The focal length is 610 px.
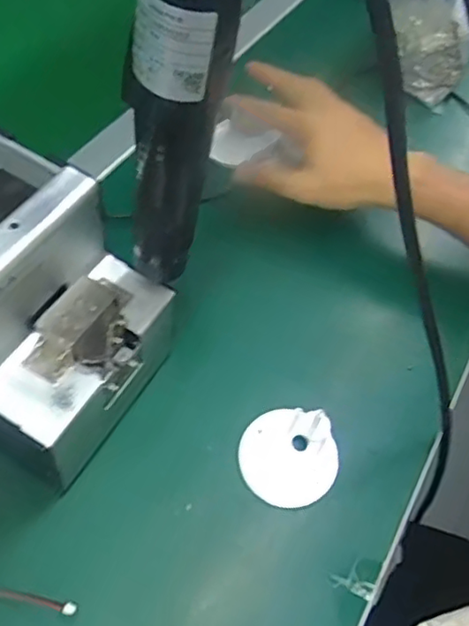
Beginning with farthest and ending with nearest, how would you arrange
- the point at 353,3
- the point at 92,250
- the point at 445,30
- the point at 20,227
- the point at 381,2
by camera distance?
the point at 353,3, the point at 445,30, the point at 92,250, the point at 20,227, the point at 381,2

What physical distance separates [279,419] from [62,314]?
169mm

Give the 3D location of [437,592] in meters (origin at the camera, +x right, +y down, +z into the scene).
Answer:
(0.187, 0.256, 0.578)

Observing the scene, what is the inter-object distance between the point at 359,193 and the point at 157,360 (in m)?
0.208

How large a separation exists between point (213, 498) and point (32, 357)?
10.07 inches

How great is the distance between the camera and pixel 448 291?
575 mm

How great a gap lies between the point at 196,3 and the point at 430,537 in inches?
22.13

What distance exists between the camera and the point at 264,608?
21.29 inches

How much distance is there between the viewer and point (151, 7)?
207 millimetres

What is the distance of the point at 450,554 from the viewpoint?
1.972 feet

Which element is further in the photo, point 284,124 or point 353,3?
point 353,3

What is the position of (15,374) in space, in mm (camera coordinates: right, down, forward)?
(-122, 34, 342)

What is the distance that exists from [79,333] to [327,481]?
19.1 centimetres

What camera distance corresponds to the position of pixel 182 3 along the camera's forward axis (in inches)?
7.89

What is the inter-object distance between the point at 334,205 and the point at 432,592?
1.208 ft

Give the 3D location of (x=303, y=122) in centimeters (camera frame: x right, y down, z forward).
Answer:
(5.7, -15.8, 49.6)

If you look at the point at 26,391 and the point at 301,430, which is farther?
the point at 301,430

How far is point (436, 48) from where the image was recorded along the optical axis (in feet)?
2.051

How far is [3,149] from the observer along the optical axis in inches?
14.05

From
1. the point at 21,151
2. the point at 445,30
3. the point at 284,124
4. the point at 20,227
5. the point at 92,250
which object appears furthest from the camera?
the point at 445,30

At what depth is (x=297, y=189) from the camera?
491 mm

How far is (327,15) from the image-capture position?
0.846 meters

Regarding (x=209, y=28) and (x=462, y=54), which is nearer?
(x=209, y=28)
